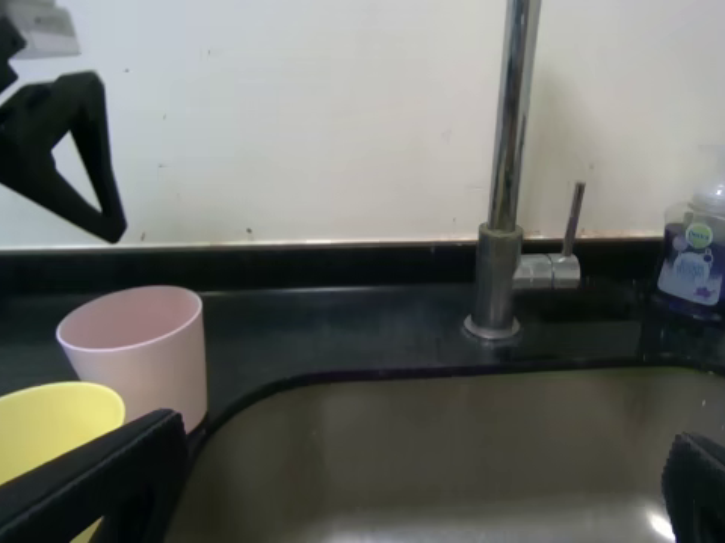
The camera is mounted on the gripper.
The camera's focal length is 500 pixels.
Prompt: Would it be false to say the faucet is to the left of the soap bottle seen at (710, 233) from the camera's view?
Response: no

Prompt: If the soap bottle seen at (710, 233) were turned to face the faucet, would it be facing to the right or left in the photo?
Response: left

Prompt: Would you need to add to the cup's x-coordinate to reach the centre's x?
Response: yes

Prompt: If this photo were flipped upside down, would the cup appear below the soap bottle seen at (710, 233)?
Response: no

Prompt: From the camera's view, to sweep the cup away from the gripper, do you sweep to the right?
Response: no

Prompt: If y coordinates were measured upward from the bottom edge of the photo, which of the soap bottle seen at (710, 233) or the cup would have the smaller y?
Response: the cup

